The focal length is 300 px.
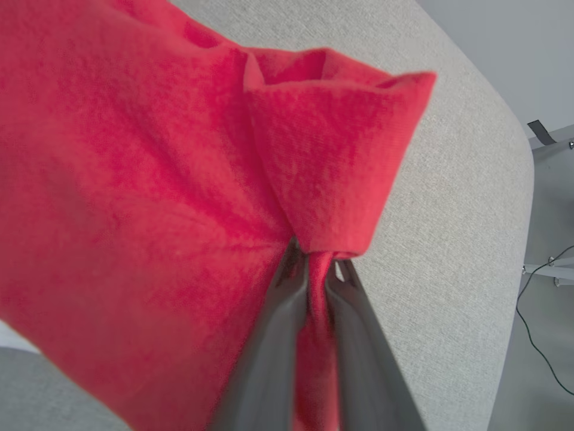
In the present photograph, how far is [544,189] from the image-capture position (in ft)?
3.962

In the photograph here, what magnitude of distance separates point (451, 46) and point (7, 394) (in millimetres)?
424

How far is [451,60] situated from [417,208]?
0.169 metres

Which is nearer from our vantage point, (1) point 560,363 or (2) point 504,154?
(2) point 504,154

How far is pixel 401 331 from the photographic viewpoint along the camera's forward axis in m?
0.216

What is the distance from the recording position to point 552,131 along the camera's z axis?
49.9 cm

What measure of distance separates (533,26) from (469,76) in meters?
0.200

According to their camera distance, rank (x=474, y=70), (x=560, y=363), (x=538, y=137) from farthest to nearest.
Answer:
(x=560, y=363), (x=538, y=137), (x=474, y=70)

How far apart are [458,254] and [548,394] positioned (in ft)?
4.683

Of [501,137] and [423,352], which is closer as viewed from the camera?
[423,352]

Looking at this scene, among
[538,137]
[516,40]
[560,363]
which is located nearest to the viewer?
[516,40]

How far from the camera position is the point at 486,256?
0.893 feet

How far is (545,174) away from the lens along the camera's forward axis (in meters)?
1.230

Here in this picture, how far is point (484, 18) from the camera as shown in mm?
390

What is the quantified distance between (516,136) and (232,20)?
1.126ft

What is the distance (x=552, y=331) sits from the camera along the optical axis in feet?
3.818

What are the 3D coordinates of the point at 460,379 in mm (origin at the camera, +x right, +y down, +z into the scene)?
(148, 140, 241)

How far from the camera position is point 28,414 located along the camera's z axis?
0.451ft

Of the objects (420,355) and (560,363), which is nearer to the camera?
(420,355)

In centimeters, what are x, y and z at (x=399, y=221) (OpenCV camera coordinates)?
(8.7, 0.5, 22.5)

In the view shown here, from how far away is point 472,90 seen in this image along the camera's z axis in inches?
11.57

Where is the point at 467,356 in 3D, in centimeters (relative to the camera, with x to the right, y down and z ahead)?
(15.8, 12.4, 24.7)

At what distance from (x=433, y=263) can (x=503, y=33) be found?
39.3 centimetres
